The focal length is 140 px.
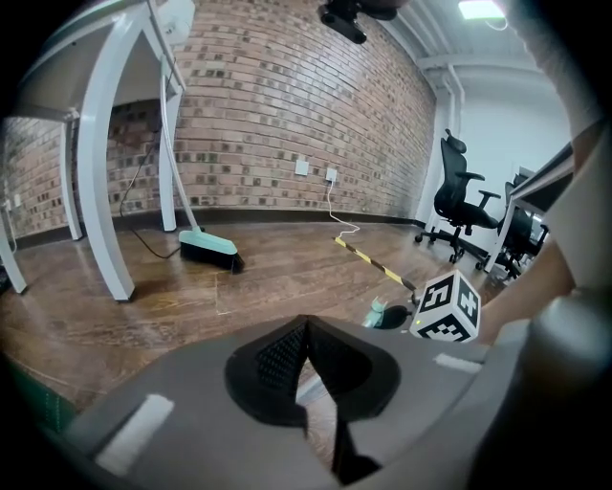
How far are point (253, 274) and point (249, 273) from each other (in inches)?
0.64

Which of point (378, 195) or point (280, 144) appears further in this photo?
point (378, 195)

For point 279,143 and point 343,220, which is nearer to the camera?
point 279,143

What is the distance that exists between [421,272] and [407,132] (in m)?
1.71

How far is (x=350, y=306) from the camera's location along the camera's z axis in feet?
1.24

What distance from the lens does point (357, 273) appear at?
544 millimetres

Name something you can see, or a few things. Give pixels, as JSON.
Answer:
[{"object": "white table leg", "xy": [100, 162]}]

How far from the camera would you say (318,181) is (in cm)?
101.0

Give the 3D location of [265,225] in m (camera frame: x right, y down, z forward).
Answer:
(-0.258, -0.121, 0.893)

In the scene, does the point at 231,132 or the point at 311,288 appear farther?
the point at 231,132

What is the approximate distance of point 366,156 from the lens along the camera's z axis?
1116 millimetres

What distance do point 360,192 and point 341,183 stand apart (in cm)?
25.4

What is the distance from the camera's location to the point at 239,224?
84.2 centimetres

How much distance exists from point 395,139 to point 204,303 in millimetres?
1966

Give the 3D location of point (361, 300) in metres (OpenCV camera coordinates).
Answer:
(0.170, 0.172, 0.405)

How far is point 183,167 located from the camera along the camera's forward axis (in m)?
0.57

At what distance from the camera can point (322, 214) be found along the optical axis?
1146 mm

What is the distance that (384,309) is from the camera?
249mm
